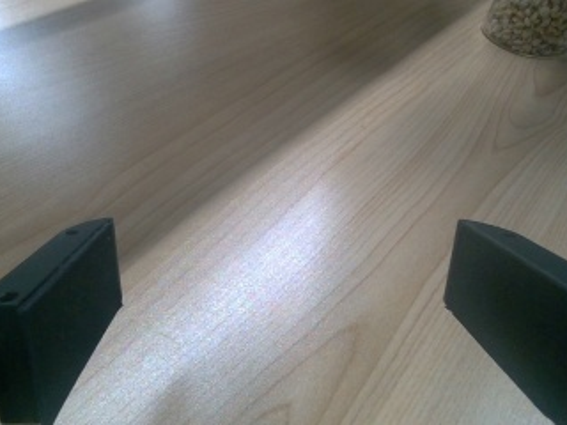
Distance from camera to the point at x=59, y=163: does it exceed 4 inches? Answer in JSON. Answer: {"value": true}
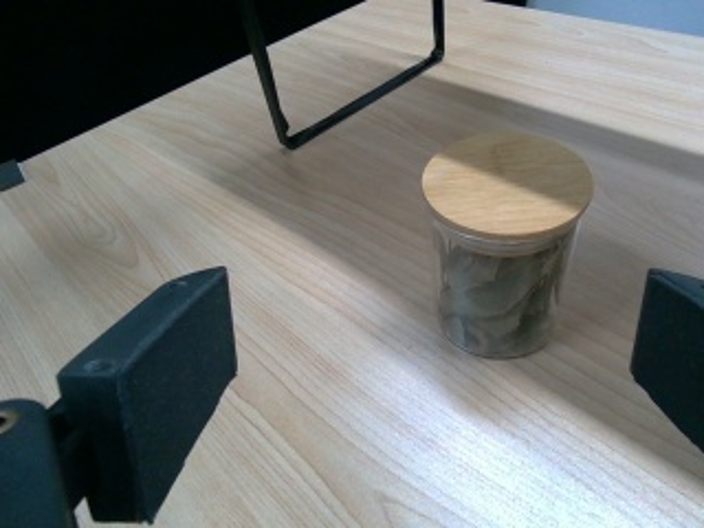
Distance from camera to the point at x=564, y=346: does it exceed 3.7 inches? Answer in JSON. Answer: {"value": true}
